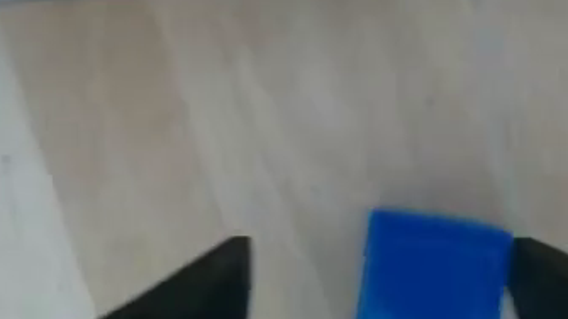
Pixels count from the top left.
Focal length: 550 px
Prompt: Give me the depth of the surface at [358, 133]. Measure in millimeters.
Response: Around 149 mm

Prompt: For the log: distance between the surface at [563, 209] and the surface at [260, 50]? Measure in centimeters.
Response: Around 9.2 cm

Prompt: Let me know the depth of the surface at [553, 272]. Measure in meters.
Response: Around 0.086 m

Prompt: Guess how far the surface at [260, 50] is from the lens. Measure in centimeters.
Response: Around 15.3 cm

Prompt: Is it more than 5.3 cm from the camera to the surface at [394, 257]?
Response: Yes

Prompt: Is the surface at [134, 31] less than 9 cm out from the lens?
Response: No

